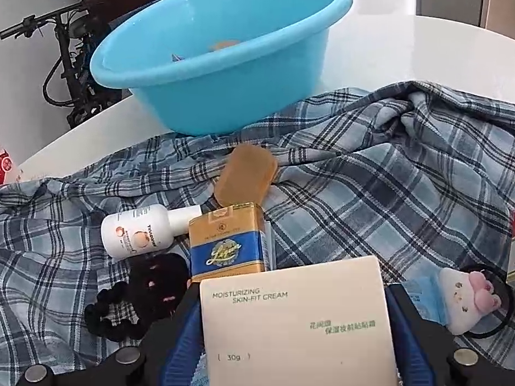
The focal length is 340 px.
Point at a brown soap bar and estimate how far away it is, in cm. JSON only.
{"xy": [249, 171], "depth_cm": 28.5}
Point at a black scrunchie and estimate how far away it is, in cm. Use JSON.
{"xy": [155, 290], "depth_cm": 21.5}
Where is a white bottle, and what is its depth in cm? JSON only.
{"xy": [152, 228], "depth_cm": 25.5}
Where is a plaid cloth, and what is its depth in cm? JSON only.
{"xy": [405, 173], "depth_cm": 26.9}
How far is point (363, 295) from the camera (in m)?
0.098
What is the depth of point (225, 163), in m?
0.309
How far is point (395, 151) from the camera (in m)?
0.273
